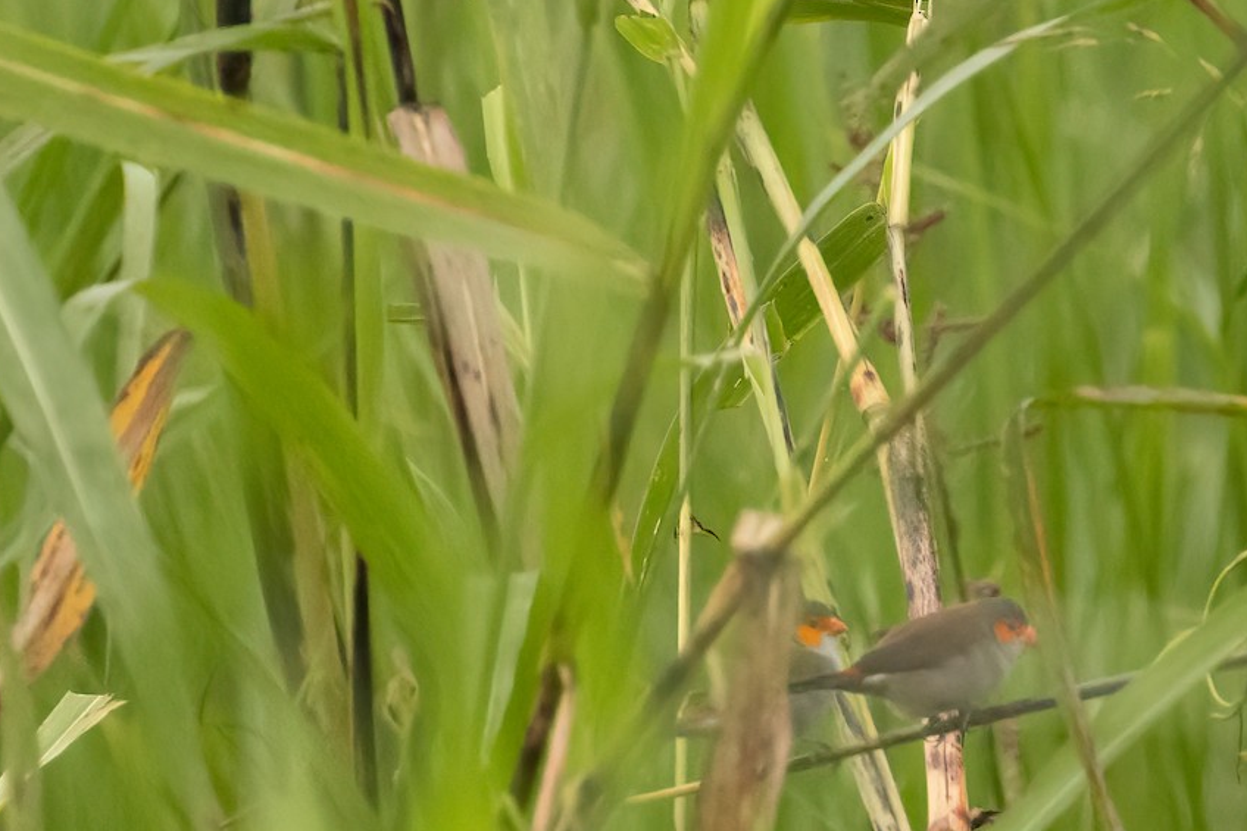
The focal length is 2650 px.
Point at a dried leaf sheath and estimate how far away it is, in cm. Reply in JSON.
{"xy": [462, 318], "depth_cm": 90.8}
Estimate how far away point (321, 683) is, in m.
1.019
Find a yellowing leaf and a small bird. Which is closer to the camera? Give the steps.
Yellowing leaf: at (59, 553), depth ≈ 97.6 cm
Small bird: at (937, 659), depth ≈ 108.9 cm
Depths: 97.6 < 108.9
Closer to the camera: yellowing leaf
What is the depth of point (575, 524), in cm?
74.6
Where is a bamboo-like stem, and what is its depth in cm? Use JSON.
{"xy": [915, 466], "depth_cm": 108.9}
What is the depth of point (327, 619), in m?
1.022
